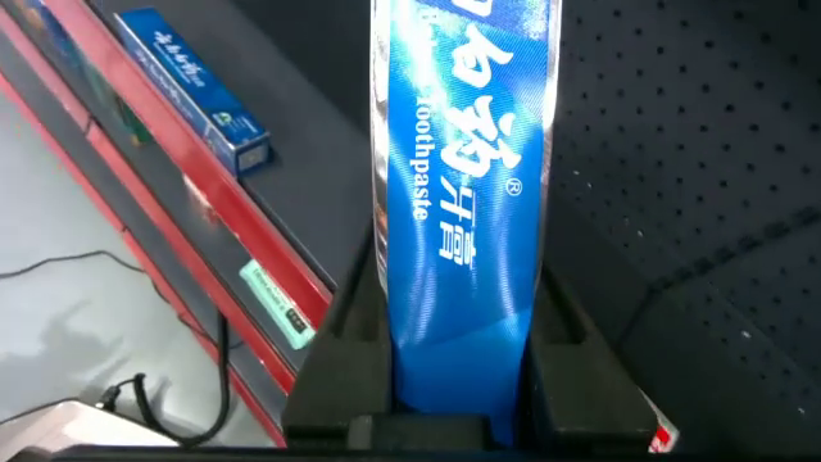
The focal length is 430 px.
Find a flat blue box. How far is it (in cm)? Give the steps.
Pixel: (191, 84)
Endpoints: (173, 103), (210, 71)
Span in pixels = sqrt((210 - 173)**2 + (103 - 71)**2) = 49 px
True span ~ 4.6 cm
Distance from the camera = focal length * true span / span in pixels = 430 * 4.6 / 49 = 40.4 cm
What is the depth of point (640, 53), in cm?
39.7
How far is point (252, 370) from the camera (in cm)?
104.3
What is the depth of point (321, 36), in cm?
53.6
